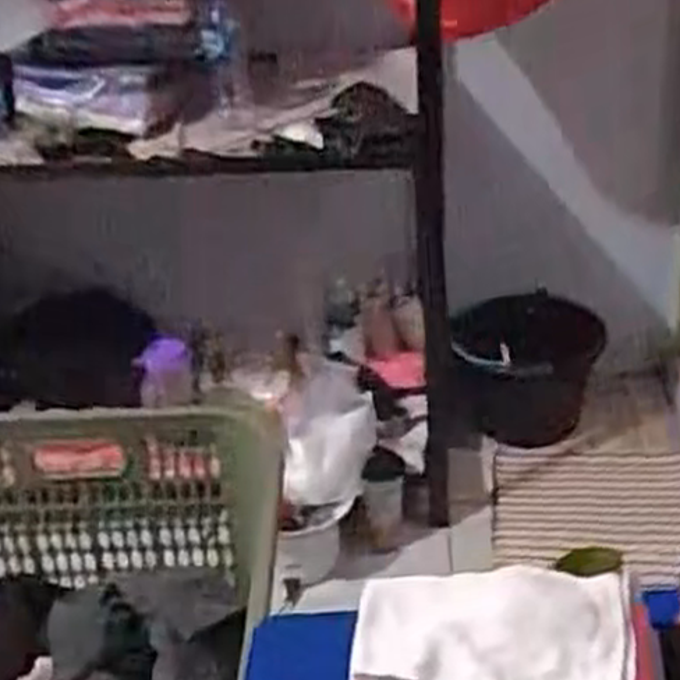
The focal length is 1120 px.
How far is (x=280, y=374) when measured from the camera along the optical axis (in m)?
2.325

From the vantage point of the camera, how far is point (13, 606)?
1202 mm

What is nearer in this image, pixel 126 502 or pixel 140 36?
pixel 126 502

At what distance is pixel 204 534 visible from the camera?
3.847 ft

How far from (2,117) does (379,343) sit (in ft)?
2.738

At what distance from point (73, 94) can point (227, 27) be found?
0.342 meters

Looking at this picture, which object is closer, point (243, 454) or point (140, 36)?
point (243, 454)

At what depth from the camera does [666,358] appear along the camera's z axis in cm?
246.4

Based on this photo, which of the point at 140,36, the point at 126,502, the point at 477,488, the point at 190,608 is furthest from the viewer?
the point at 477,488

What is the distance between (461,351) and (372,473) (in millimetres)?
572

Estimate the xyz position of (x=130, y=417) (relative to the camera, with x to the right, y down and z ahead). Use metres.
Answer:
(-0.210, 0.078, 1.132)

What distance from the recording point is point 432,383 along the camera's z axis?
2.322 m

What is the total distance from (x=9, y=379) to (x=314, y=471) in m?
0.611

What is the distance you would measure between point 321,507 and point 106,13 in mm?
846

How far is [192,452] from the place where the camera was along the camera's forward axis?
1.132m

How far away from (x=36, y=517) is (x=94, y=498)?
0.225 ft

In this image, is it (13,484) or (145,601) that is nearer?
(145,601)

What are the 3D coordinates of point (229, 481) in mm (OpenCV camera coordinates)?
(-112, 144, 1135)

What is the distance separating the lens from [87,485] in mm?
1176

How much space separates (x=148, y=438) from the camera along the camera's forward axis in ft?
3.728

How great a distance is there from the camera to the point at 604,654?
0.672 m

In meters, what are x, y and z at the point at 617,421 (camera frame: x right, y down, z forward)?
(0.646, 0.189, 2.554)

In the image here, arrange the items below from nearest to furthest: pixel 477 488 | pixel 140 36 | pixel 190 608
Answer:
pixel 190 608 → pixel 140 36 → pixel 477 488
